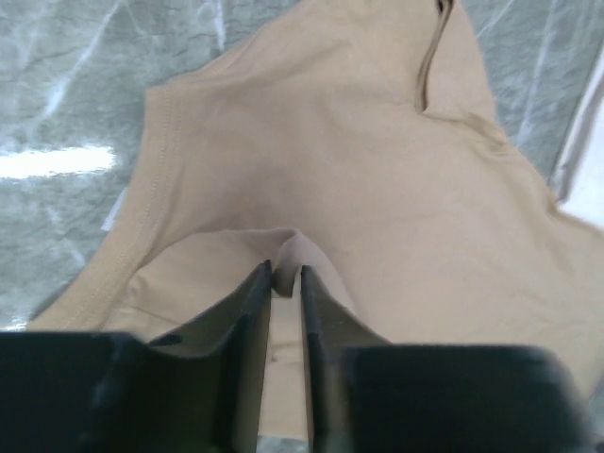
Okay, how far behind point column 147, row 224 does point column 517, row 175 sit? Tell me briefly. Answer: About 129 millimetres.
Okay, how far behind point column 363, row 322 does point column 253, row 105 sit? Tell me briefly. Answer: About 165 millimetres.
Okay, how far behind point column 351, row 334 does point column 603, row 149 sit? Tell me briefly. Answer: About 297 millimetres.
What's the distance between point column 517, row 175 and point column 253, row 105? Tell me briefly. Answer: Best guess: 279 millimetres.
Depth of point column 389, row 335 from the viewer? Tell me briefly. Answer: Estimated at 80 millimetres.
